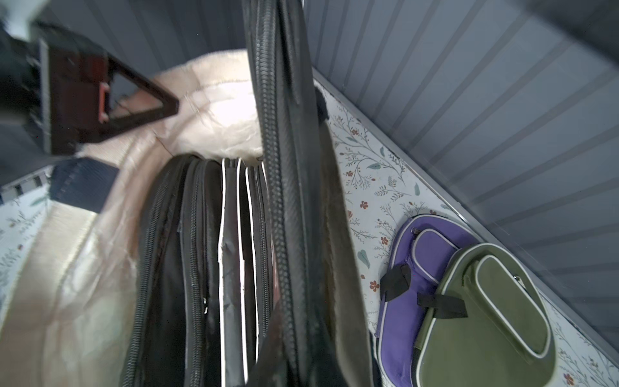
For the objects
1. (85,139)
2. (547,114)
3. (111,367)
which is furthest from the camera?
(547,114)

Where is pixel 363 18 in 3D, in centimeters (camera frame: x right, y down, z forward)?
(13.1, -33.5, 45.4)

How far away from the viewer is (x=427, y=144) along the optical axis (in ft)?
1.591

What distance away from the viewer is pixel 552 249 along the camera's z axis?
0.386 m

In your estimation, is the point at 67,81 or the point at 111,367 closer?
the point at 67,81

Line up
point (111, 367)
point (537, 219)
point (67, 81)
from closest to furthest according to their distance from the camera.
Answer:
point (67, 81) → point (111, 367) → point (537, 219)

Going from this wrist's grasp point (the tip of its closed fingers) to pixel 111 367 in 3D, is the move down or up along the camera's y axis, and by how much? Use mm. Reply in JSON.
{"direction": "down", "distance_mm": 82}

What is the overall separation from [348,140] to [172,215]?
40.0 centimetres

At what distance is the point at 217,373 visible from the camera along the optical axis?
18.6 centimetres

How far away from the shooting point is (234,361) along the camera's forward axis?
0.185 meters

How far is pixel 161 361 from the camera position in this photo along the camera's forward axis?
17.7cm

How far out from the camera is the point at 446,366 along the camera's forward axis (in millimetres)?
305

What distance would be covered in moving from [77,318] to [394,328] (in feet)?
1.255

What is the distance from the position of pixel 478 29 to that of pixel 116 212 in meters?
0.509

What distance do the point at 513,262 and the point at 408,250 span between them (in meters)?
0.184

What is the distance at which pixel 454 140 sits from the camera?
0.432 m

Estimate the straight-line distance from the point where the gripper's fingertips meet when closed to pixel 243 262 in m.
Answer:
0.134

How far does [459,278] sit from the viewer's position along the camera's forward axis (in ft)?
1.176

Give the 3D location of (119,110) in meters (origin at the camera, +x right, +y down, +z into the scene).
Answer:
(-0.148, -0.060, 0.177)

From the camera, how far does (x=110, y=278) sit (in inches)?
7.46

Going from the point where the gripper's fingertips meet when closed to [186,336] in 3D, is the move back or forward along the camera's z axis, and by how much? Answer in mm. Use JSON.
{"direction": "forward", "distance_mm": 96}

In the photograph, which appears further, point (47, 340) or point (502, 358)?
point (502, 358)

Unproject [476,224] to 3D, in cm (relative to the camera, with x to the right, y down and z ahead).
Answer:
(37.2, 6.8, 45.9)

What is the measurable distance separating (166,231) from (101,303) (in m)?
0.070

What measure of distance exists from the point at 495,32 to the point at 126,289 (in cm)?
54.3

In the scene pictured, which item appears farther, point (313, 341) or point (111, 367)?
point (111, 367)

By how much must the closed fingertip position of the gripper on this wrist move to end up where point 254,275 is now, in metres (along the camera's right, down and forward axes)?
(-0.047, 0.027, 0.119)
